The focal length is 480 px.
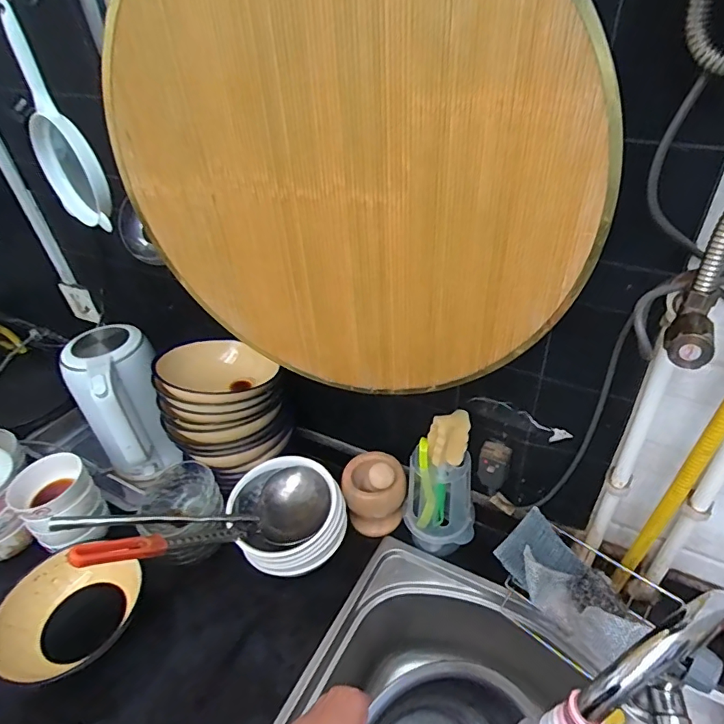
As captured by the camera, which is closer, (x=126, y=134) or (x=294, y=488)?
(x=126, y=134)

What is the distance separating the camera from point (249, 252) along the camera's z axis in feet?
1.671

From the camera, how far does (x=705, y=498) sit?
538 millimetres

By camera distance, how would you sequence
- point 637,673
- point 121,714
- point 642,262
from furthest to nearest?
point 121,714, point 642,262, point 637,673

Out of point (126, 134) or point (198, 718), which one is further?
point (198, 718)

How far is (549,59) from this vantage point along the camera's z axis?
0.336m

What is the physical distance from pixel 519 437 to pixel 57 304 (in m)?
1.212

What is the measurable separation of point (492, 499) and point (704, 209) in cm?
49.2

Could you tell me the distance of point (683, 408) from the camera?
0.506 m

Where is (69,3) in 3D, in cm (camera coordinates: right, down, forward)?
(-31.5, -38.9, 55.7)

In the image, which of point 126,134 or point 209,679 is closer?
point 126,134

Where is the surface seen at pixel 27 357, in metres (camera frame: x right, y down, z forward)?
(-0.767, -0.008, 1.164)

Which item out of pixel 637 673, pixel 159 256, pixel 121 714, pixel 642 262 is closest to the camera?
pixel 637 673

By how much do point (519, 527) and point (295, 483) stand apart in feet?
1.125

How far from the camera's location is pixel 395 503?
76.0cm

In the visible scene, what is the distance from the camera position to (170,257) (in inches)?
21.65

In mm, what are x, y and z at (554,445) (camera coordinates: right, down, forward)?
(263, 115, 634)

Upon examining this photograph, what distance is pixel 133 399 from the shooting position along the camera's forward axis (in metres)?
0.844

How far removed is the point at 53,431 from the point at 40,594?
38.8cm

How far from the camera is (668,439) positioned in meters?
0.543

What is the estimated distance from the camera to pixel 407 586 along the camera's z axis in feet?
2.396

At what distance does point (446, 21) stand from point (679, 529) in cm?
62.4

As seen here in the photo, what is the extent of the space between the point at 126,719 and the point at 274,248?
2.111 feet
